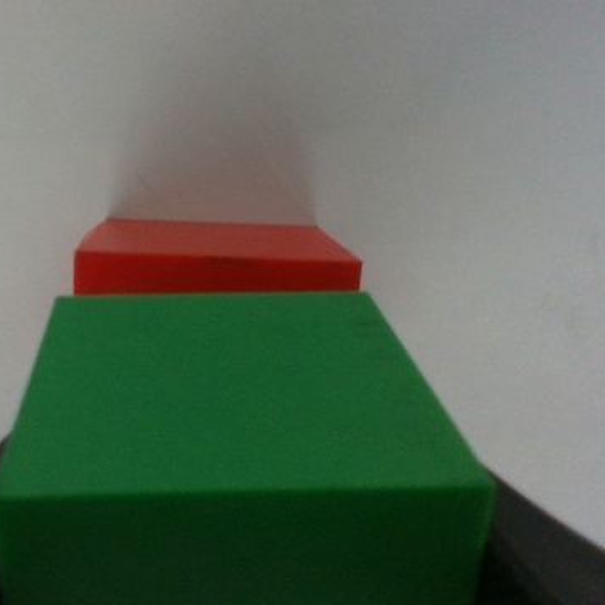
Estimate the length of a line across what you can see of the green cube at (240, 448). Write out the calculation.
Real span ≈ 5.5 cm
Edges: (7, 448), (468, 448)
Span in the image = 468 − 7 = 461 px
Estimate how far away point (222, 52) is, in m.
0.163
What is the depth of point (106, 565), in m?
0.078
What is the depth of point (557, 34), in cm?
16.3
